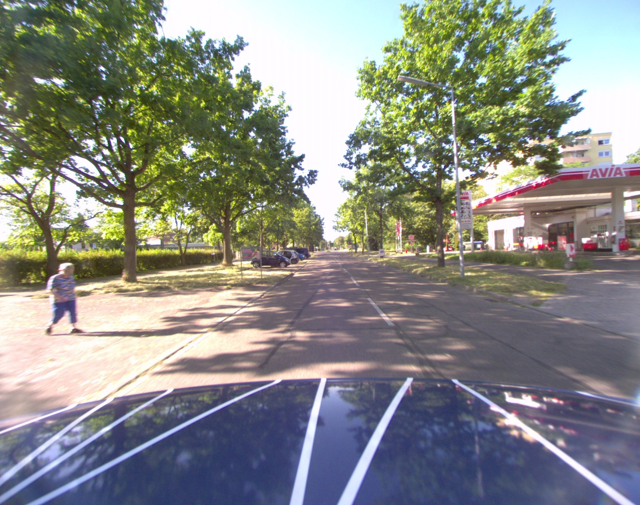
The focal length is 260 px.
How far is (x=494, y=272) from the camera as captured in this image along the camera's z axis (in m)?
12.5

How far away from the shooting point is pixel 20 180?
1271 cm

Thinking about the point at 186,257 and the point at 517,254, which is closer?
the point at 517,254

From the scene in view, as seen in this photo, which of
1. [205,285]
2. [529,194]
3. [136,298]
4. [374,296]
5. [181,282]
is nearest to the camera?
[374,296]

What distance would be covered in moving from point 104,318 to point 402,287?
9.88 metres

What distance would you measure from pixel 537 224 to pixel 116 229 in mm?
43824

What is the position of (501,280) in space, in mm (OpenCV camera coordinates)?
(7302, 1122, 10145)

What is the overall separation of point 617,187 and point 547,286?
16110 millimetres

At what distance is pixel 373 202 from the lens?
28.4m

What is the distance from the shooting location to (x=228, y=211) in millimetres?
23924

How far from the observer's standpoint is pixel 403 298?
26.6 feet

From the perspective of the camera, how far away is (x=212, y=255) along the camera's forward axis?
122 feet

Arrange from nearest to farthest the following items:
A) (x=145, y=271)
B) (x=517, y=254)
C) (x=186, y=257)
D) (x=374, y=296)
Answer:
(x=374, y=296) → (x=517, y=254) → (x=145, y=271) → (x=186, y=257)

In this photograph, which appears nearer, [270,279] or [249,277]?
[270,279]

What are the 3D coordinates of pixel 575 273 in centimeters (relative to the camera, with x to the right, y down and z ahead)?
(1130, 95, 1112)

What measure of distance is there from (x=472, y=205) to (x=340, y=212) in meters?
42.2

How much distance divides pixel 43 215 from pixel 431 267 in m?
23.7

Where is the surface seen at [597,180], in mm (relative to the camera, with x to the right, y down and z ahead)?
(17032, -4394, 15366)

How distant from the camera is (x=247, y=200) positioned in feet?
76.0

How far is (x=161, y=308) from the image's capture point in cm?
831

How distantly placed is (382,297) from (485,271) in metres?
7.96

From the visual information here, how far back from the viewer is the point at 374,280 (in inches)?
495
